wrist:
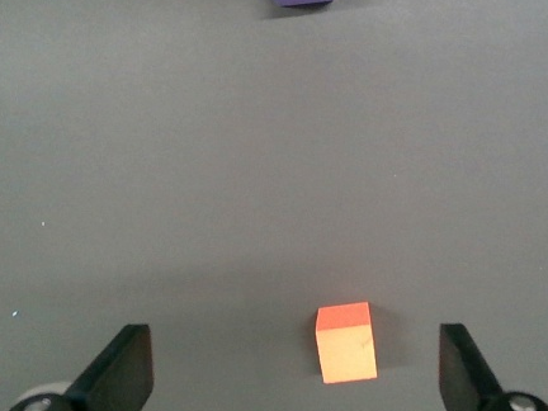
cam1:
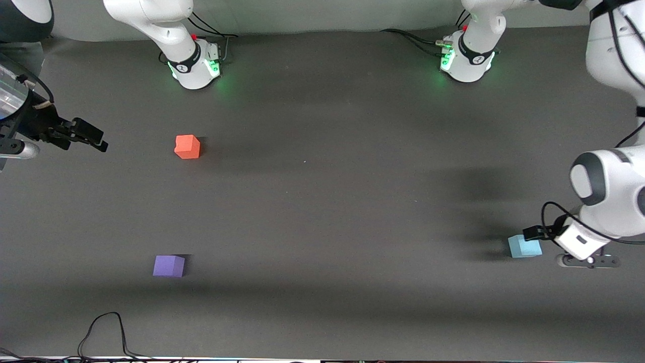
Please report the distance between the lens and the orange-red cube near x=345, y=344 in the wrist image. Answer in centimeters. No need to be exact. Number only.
55
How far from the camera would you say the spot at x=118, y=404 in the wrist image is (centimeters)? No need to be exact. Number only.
14
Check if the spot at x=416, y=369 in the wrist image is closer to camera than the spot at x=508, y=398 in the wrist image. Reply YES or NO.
NO
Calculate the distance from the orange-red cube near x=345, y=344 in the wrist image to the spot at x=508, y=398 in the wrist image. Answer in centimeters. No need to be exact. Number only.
45
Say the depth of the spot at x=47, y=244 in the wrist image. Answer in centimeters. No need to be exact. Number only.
64
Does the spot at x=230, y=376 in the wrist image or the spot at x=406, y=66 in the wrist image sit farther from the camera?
spot at x=230, y=376 in the wrist image
